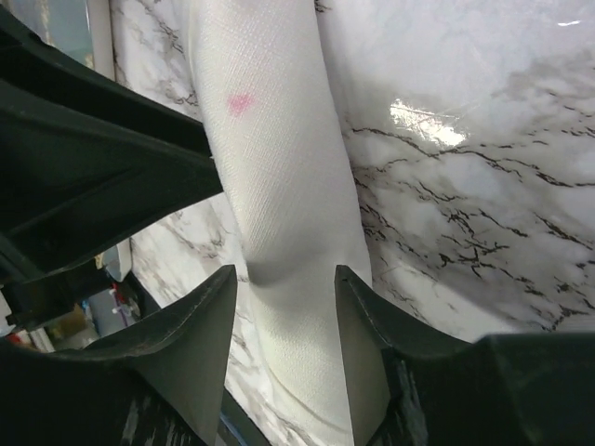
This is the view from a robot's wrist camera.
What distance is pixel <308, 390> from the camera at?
around 160 millimeters
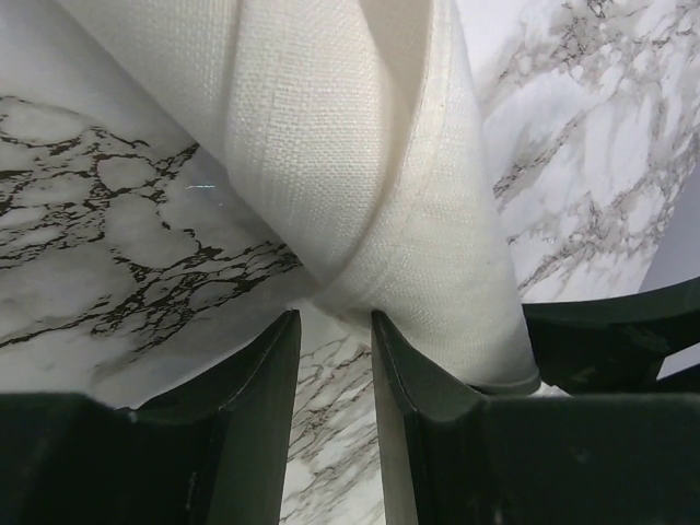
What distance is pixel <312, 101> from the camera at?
around 82 millimeters
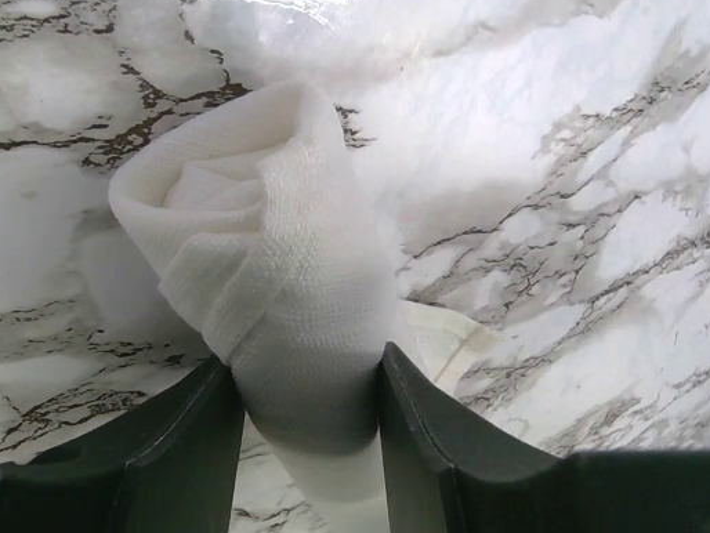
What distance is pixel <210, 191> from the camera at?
around 117 millimeters
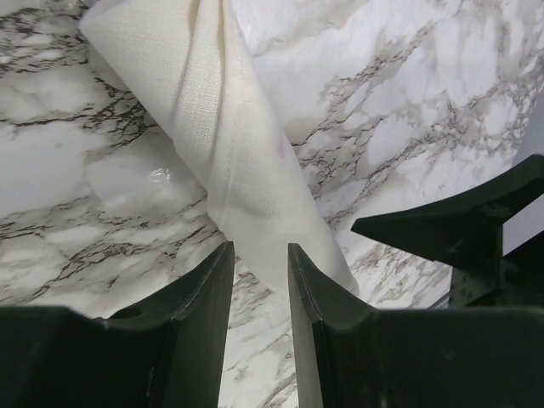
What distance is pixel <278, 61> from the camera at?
around 190 millimeters
